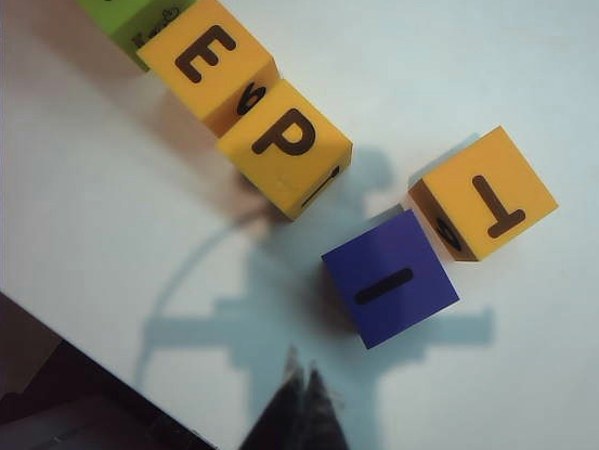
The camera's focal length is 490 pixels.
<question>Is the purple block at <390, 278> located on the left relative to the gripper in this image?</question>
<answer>No</answer>
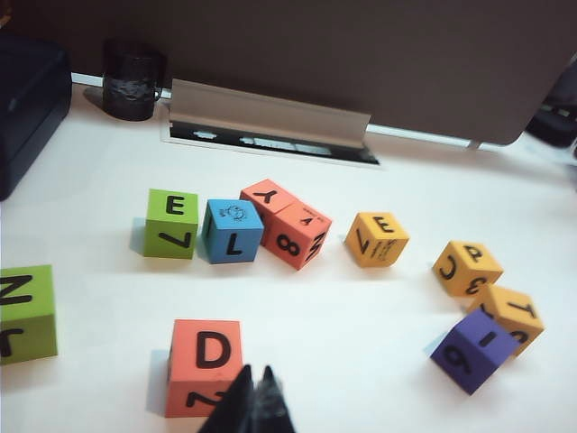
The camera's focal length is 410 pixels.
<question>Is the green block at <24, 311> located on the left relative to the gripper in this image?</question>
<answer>Yes</answer>
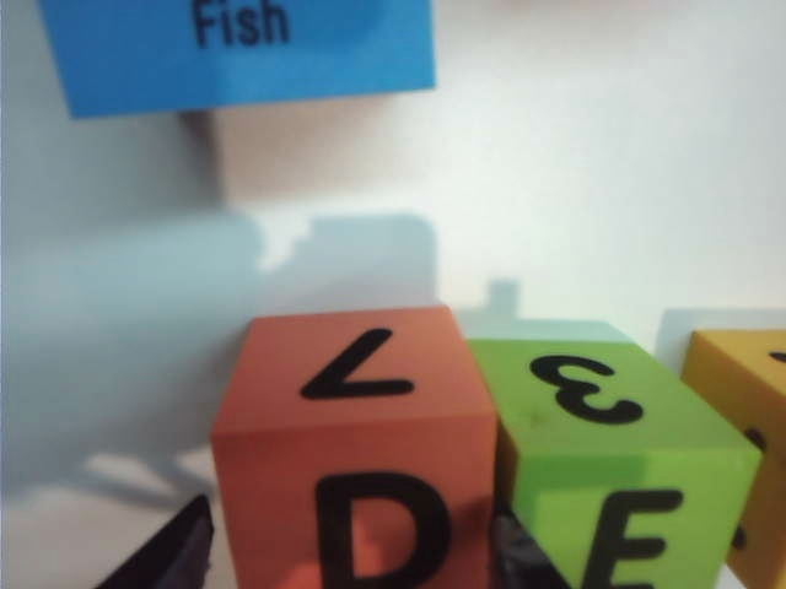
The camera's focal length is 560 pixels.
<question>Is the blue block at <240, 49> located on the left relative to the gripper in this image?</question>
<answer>Yes</answer>
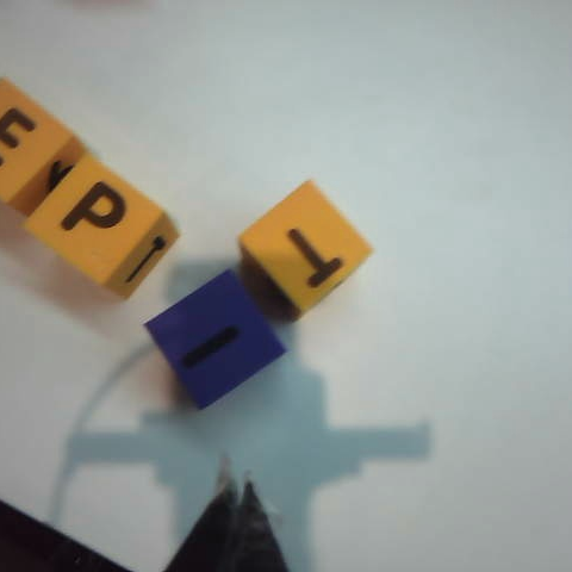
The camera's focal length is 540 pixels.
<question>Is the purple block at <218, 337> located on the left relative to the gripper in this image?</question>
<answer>Yes</answer>
